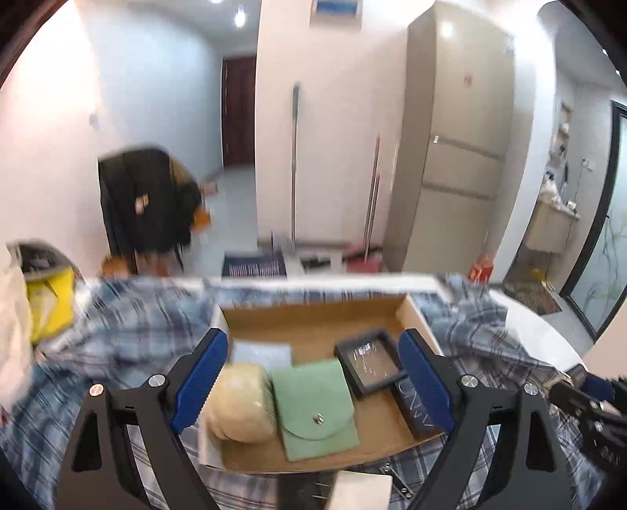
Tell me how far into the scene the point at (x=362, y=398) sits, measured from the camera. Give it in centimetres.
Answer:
22.2 cm
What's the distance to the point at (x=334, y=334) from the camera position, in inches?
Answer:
11.4 in
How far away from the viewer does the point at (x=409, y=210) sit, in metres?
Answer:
1.245 m
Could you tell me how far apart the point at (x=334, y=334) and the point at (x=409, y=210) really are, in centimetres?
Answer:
115.0 cm
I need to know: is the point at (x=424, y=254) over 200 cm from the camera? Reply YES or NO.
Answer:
NO
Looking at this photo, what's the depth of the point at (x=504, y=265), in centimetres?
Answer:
140.5 cm
